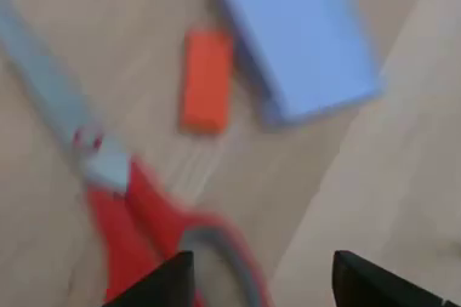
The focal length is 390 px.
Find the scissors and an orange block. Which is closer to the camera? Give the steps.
Scissors: pixel (135, 215), depth ~ 15.7 cm
Orange block: pixel (208, 44), depth ~ 18.0 cm
Comparison: 15.7 < 18.0
Closer: scissors
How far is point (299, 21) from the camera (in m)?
0.198
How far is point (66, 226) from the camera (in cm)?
15.1
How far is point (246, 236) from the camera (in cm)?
17.6
